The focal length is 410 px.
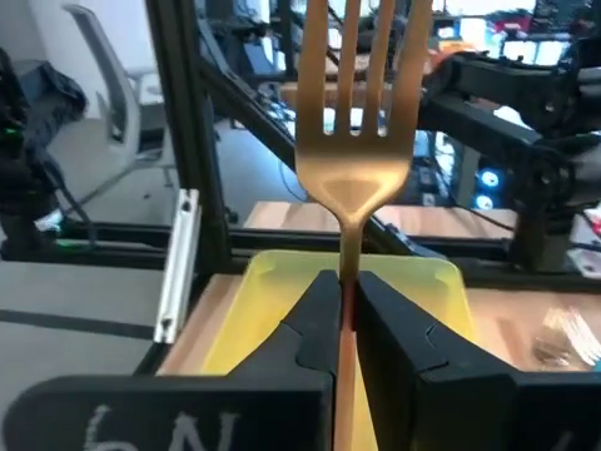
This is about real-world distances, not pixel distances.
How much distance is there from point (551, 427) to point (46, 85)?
606 mm

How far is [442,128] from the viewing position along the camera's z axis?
1.603 feet

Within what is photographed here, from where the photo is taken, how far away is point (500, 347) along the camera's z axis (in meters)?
0.35

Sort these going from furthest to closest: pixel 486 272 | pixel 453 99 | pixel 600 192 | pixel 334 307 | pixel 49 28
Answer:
pixel 49 28
pixel 453 99
pixel 486 272
pixel 600 192
pixel 334 307

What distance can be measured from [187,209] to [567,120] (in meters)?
0.38

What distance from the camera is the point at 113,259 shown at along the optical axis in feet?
1.65

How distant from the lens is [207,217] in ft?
1.48

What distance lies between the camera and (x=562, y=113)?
0.35m

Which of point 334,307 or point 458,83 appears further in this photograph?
point 458,83

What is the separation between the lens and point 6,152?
0.47 meters

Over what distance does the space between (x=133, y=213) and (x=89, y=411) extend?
7.470 ft

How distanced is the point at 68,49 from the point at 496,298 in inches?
125.67

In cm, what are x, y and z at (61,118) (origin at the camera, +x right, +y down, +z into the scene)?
(-30.5, -13.7, 53.0)

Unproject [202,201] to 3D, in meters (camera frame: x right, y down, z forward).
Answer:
(-0.105, -0.026, 0.442)

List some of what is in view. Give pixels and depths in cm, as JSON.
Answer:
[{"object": "yellow tray", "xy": [417, 268], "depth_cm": 37.1}, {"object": "tines", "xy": [311, 94], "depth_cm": 9.8}, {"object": "all-gold fork", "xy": [356, 177], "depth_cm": 10.0}]

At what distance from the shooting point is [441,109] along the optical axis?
485 mm

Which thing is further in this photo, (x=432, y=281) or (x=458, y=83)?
(x=458, y=83)

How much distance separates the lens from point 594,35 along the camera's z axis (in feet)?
0.99
